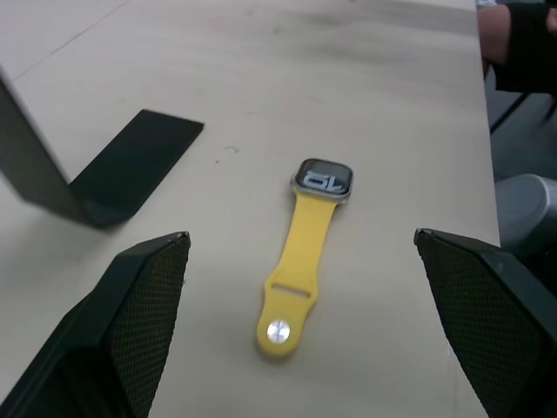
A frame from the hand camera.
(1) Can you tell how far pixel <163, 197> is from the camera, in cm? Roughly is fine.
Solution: 22
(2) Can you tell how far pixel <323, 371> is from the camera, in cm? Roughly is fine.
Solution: 15
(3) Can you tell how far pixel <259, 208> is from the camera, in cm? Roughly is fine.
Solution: 22
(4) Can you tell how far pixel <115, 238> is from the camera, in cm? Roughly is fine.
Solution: 20
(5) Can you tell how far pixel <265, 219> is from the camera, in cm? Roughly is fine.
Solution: 21
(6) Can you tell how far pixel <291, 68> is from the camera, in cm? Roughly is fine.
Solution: 33
